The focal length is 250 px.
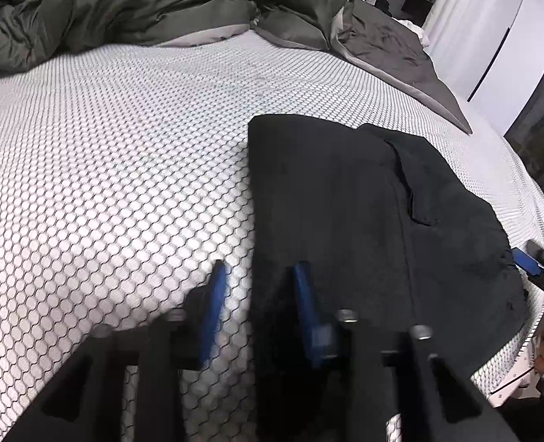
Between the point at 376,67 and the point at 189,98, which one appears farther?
the point at 376,67

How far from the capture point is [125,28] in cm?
31.1

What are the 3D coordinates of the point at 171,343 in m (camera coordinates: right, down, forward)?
(-0.030, 0.037, 0.065)

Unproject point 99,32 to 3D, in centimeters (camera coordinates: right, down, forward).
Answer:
(-32.3, -35.2, 28.7)

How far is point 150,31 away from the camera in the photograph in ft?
1.082

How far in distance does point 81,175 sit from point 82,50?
39.7cm

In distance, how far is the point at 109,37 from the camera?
0.320 m

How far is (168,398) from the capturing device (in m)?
0.045

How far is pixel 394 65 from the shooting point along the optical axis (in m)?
0.579

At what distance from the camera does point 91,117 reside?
20.2 cm

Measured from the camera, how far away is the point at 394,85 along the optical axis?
55.5 centimetres

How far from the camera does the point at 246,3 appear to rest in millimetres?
436

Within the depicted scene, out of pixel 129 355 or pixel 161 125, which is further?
pixel 161 125

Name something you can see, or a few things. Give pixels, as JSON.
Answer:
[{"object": "bed", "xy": [105, 174]}, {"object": "folded black pants", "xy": [370, 232]}]

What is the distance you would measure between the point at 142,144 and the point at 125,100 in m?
0.097

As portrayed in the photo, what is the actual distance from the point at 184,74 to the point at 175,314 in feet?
1.139

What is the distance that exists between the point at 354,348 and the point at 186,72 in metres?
0.389

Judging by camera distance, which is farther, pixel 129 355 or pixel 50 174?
pixel 50 174
